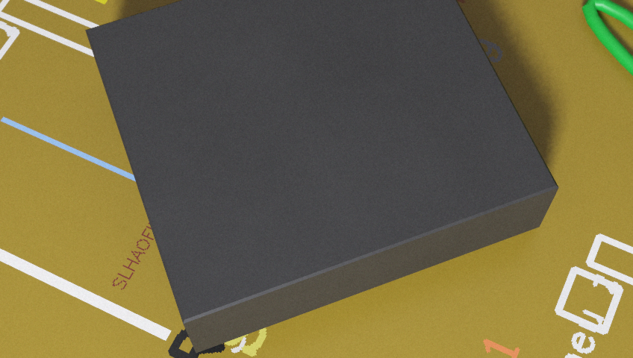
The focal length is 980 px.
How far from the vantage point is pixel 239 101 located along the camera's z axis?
0.331 meters

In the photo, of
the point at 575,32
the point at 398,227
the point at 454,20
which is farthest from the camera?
the point at 575,32

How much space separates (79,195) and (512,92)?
16.6 centimetres

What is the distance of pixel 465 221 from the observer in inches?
12.27

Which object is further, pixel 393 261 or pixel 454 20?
pixel 454 20

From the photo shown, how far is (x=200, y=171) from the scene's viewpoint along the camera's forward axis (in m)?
0.320

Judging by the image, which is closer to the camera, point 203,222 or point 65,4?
point 203,222

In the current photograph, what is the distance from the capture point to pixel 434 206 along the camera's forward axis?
12.34 inches

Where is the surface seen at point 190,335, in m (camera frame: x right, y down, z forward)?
(-0.040, 0.050, 0.310)

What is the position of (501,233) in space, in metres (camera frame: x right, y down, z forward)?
(0.064, 0.019, 0.336)

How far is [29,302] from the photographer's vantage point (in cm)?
33.7

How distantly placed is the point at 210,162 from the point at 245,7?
0.063 metres

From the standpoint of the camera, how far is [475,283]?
1.108 feet

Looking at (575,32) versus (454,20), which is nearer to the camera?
(454,20)

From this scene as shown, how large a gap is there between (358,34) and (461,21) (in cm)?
3.7

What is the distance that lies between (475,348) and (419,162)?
0.066 m

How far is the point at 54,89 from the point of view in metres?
0.374

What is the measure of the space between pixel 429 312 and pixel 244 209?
0.074 meters

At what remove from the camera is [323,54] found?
0.339 m

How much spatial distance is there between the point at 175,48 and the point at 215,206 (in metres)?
0.063

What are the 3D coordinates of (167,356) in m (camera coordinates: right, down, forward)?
(-0.050, 0.060, 0.328)

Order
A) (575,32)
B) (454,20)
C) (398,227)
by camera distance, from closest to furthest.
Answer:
(398,227), (454,20), (575,32)

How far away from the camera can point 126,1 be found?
39.2 centimetres
